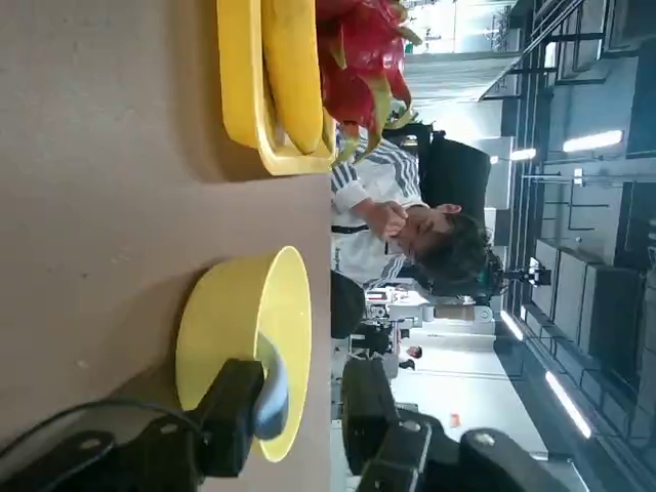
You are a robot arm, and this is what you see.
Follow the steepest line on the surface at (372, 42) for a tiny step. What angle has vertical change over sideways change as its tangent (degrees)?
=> 64
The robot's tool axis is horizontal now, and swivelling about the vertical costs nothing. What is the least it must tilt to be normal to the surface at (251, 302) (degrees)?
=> 14
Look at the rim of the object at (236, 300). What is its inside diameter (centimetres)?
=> 11.1
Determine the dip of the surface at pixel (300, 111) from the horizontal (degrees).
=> 72
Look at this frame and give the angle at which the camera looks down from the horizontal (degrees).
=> 11
